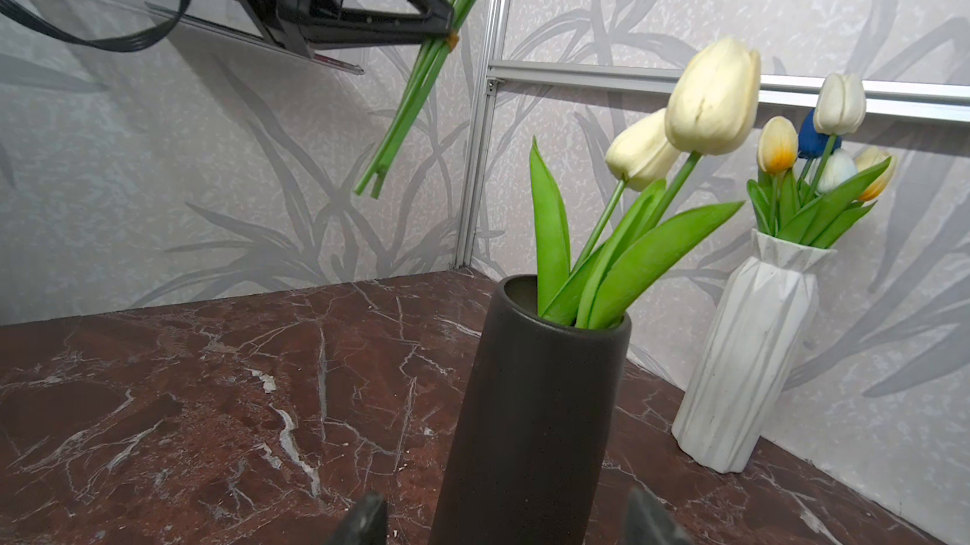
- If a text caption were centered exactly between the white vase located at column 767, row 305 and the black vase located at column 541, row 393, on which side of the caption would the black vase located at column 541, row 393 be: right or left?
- left
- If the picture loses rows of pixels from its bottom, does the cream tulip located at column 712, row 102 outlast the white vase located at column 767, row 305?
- yes
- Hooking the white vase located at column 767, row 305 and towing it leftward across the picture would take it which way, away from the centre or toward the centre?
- toward the centre
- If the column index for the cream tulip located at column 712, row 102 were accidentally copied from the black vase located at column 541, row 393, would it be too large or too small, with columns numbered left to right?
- too small
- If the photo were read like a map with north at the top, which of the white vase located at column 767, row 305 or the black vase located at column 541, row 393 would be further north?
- the white vase
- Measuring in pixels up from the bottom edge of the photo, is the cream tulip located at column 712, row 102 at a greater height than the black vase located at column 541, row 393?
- yes
